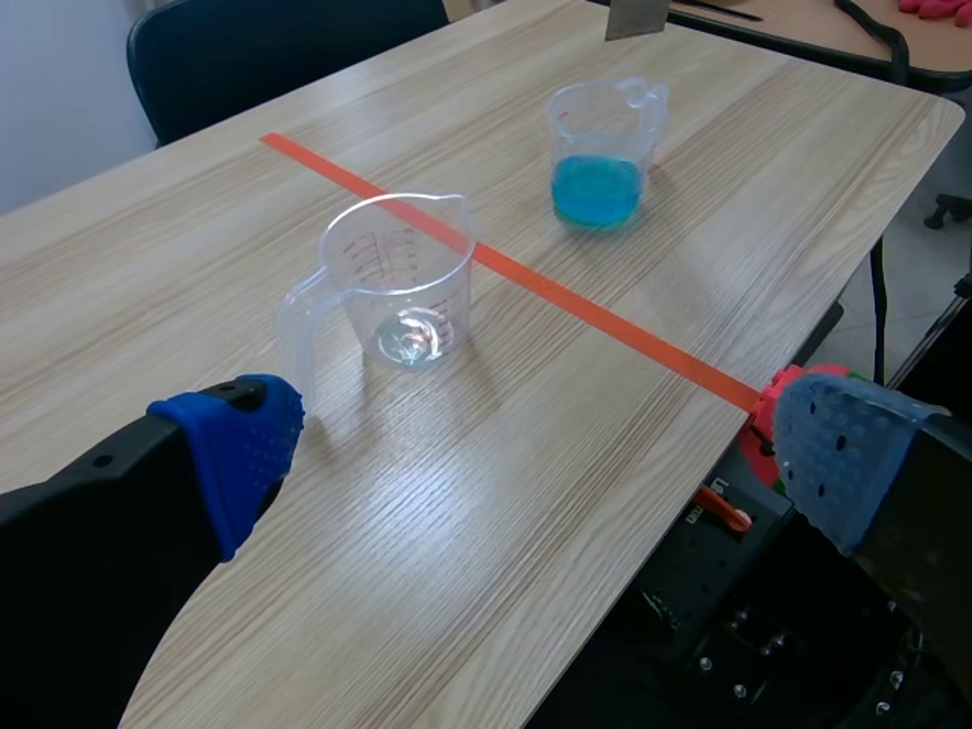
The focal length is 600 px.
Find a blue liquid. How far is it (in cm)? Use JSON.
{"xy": [596, 189], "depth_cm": 47.3}
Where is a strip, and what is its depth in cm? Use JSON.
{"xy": [687, 365], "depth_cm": 40.2}
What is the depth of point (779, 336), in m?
0.42
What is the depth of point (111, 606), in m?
0.07
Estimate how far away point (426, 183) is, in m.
0.55
